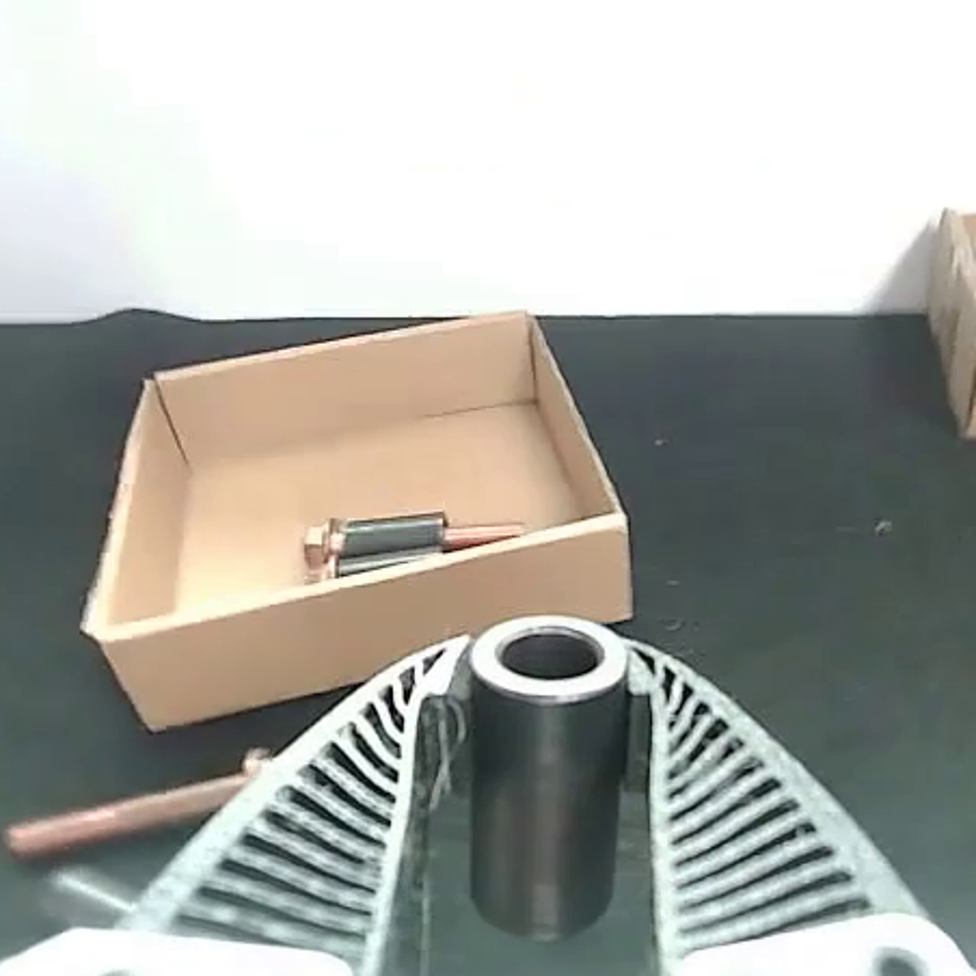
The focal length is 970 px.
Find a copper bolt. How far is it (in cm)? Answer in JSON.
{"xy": [46, 836], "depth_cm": 26.1}
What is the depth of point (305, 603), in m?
0.280
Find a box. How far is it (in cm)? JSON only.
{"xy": [454, 419], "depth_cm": 41.8}
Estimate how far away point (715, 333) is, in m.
0.470
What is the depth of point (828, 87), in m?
0.426
